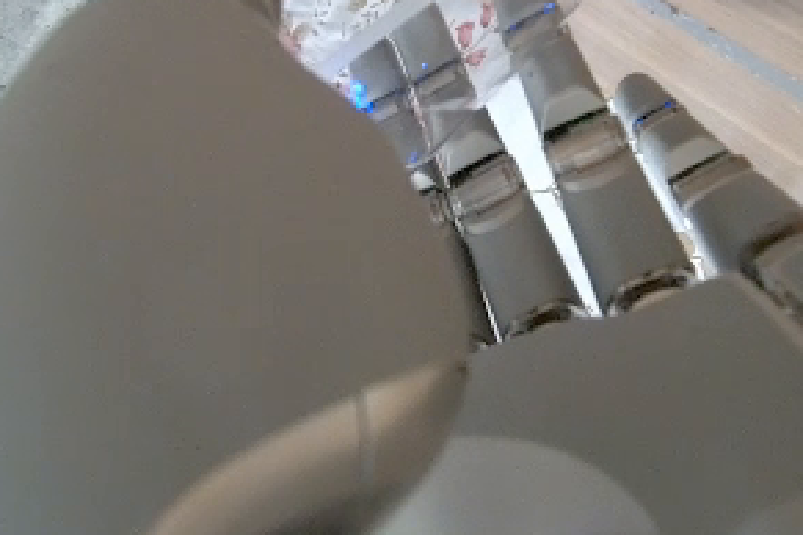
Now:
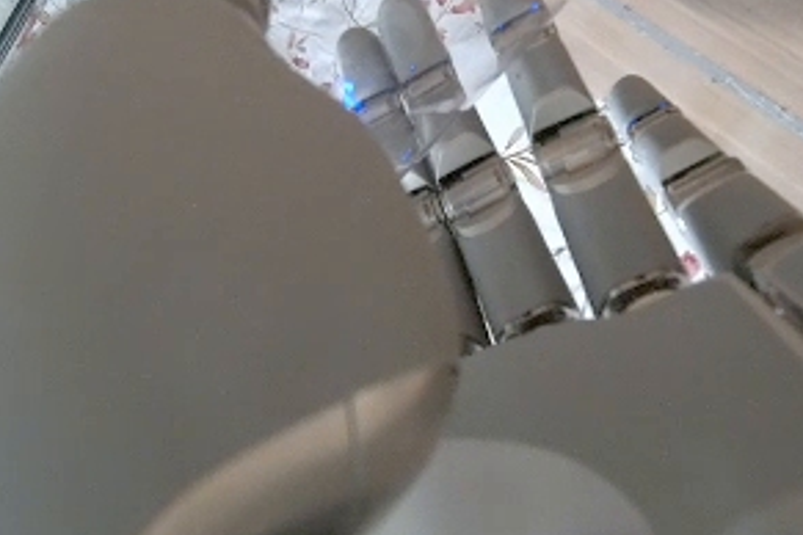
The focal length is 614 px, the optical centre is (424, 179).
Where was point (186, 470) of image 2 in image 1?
on the gripper
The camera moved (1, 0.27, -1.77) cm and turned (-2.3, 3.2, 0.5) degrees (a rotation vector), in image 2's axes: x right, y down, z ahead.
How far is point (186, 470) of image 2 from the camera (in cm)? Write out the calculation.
Same point in image 1: it moves with the camera, so can't triangulate
Estimated depth: about 4.1 cm
